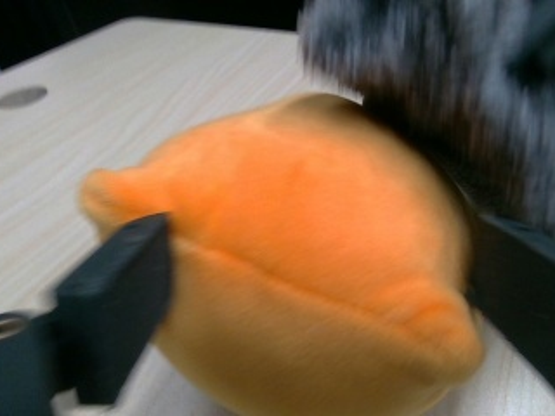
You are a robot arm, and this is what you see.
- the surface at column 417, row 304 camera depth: 7.2 centimetres
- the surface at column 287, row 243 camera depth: 7.9 centimetres
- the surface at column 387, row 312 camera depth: 7.2 centimetres
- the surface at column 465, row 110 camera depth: 8.9 centimetres
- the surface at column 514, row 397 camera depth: 14.7 centimetres
